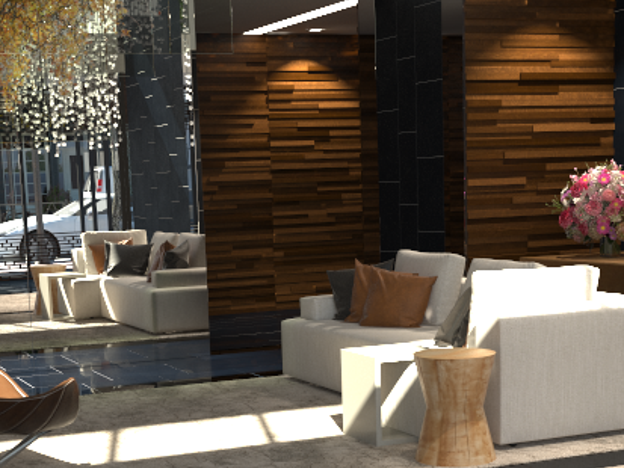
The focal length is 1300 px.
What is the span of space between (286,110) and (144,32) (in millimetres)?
4692

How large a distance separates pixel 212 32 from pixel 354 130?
486cm

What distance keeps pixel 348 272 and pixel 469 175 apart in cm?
148

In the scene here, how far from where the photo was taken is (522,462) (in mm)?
6088

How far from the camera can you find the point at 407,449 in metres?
6.46

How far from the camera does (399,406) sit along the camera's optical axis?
6.75m

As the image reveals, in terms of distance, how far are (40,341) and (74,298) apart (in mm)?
422

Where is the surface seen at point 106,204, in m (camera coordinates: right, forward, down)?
(-1.55, 9.92, -0.21)

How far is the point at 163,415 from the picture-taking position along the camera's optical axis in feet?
25.0

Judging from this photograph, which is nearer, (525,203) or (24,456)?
(24,456)

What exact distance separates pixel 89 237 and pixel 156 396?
196 centimetres

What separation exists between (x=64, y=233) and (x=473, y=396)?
4.60 m

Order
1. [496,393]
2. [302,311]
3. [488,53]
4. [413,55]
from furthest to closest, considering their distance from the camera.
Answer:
[413,55], [488,53], [302,311], [496,393]

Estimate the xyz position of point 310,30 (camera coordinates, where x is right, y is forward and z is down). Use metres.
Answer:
(-0.02, 13.47, -2.00)

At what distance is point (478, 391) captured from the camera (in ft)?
19.9

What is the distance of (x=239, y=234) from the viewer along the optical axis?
1350 cm

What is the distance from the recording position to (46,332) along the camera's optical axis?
32.0 ft

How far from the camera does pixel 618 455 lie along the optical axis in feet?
20.4

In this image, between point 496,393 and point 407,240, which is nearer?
point 496,393

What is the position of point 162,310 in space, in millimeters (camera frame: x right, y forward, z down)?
(-1162, 10111, 598)

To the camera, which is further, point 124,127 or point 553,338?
point 124,127

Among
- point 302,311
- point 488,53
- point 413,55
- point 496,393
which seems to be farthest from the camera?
point 413,55

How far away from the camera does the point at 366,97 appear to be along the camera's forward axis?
1100 centimetres
